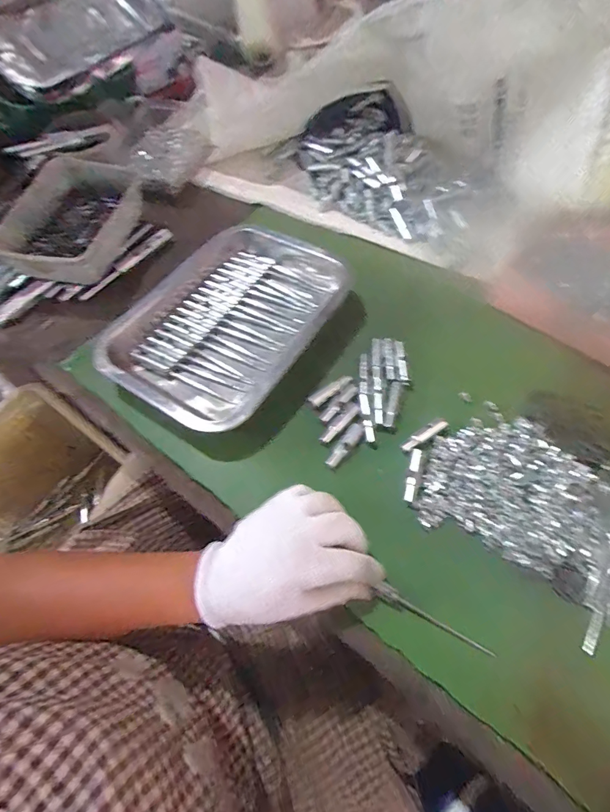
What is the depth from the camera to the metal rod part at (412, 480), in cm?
36.2
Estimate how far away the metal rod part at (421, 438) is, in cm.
38.2
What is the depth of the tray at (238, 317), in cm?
44.1
